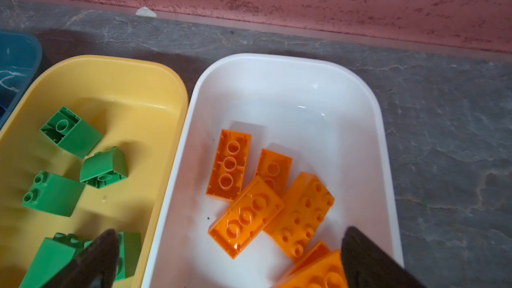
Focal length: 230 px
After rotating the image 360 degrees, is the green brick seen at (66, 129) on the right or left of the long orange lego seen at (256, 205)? left
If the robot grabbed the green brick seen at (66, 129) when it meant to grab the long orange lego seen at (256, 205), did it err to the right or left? left
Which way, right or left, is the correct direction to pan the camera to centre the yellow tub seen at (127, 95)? left
